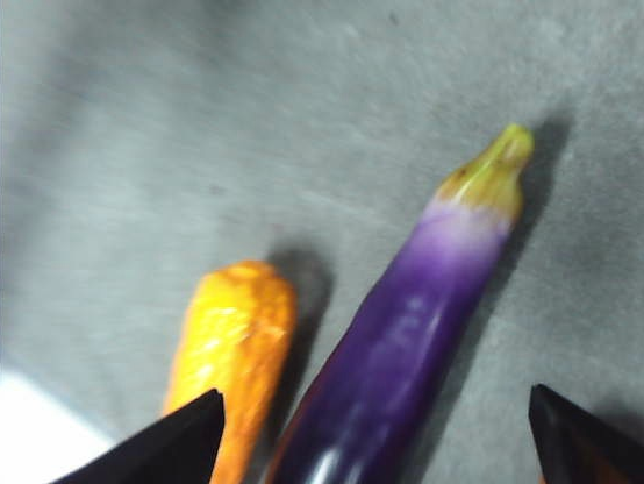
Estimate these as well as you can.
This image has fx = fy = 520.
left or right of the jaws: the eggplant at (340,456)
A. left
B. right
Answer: A.
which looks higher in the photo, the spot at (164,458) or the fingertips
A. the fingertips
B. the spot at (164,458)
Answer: A.
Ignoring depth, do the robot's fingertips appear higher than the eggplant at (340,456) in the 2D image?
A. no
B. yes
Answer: B.
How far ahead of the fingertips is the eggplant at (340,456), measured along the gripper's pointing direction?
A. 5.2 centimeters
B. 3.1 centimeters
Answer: A.
